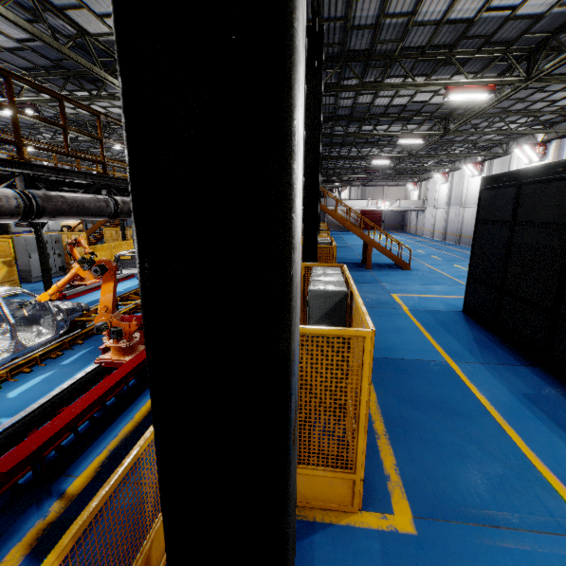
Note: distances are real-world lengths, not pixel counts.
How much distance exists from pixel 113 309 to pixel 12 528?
3785 mm

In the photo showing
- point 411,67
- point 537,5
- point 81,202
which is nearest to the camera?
point 81,202

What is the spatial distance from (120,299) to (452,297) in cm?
1319

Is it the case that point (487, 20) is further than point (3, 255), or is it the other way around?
point (3, 255)

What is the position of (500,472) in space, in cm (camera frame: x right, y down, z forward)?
(293, 255, 412)

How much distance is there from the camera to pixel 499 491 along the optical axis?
12.6 ft

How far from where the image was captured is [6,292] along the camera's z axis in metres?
6.12

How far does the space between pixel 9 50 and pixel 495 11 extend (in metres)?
16.4

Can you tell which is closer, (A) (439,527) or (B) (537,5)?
(A) (439,527)

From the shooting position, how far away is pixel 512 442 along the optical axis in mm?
4656

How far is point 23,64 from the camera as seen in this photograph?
40.3 feet

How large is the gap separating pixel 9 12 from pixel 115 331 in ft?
27.9

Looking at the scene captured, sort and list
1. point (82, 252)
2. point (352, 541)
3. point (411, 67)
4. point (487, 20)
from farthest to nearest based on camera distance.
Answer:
point (82, 252)
point (411, 67)
point (487, 20)
point (352, 541)

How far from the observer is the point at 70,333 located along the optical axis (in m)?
8.00

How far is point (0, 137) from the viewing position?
4.61 m

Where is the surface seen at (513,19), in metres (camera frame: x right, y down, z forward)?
(6.95, -7.95, 9.03)

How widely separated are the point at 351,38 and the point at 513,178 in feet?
23.2

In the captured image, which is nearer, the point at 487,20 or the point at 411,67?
the point at 487,20

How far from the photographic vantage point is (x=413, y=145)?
24744 mm

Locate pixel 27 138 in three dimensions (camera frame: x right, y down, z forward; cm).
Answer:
(-768, -436, 911)

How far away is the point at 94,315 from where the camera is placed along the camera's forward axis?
9.93 metres

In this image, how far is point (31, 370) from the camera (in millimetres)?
6578

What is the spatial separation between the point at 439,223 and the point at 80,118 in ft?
125
